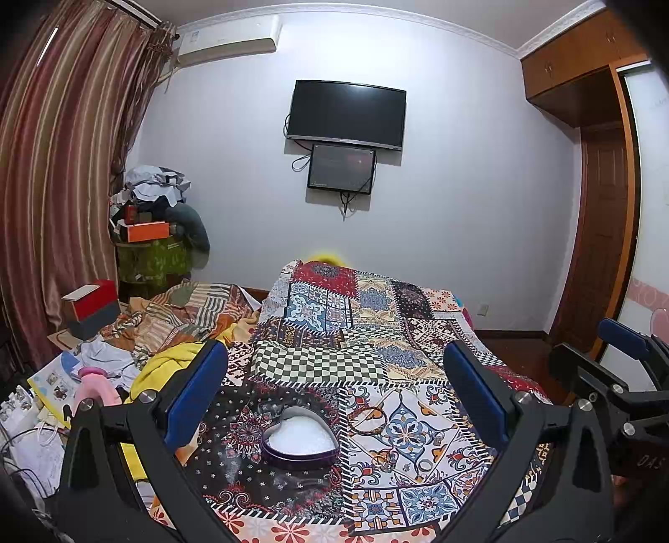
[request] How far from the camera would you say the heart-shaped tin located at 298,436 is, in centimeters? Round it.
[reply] That's 30 centimeters.
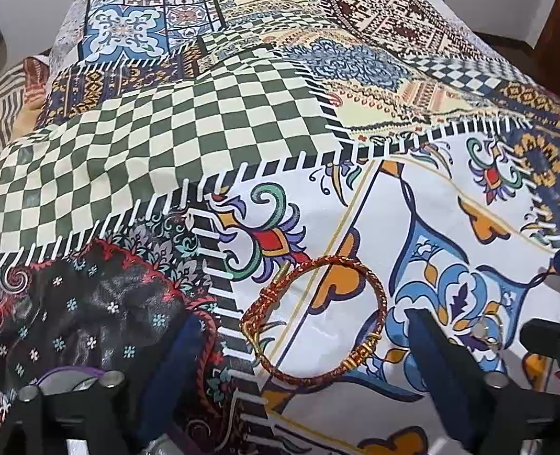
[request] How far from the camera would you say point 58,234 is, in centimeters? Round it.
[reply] That's 16 centimeters.
